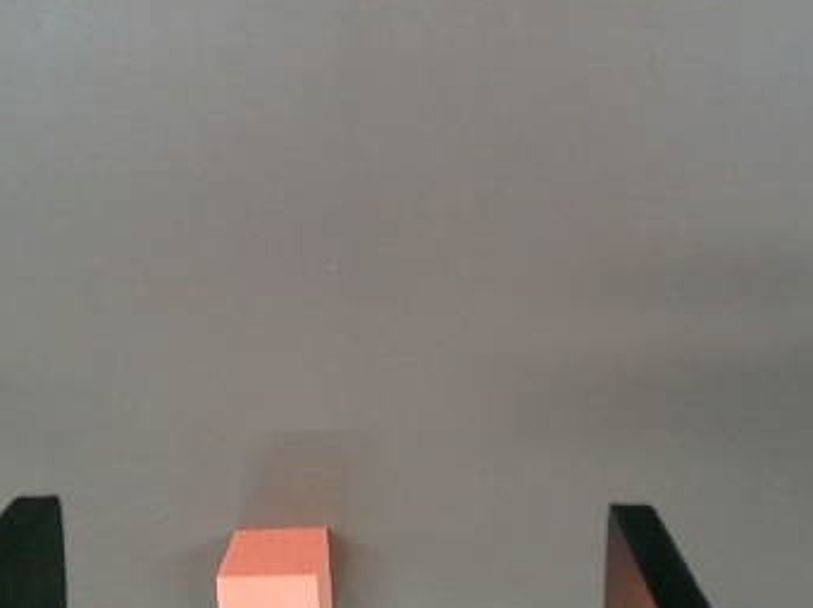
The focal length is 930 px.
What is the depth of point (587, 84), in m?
0.553
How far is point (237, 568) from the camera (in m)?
0.549
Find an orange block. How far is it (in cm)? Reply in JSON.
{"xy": [272, 575], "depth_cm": 54.2}
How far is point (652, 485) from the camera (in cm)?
58.7
